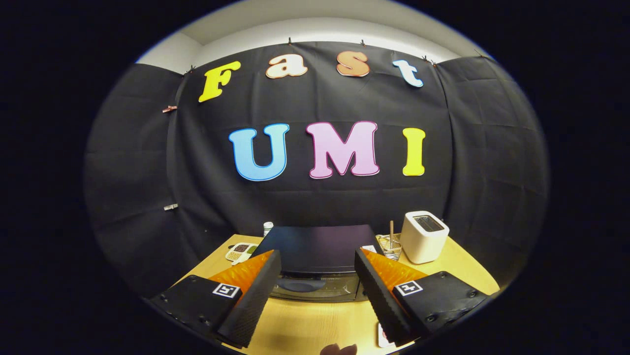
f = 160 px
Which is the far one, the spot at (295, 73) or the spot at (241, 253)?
The spot at (295, 73).
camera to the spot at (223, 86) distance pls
About 66.9 cm.
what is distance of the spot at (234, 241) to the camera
About 69.9 cm.
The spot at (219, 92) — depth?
About 68.4 cm.
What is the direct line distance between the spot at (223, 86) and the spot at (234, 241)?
About 103.2 cm.
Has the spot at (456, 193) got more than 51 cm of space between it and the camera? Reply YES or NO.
YES.
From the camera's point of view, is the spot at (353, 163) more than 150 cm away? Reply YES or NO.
NO.
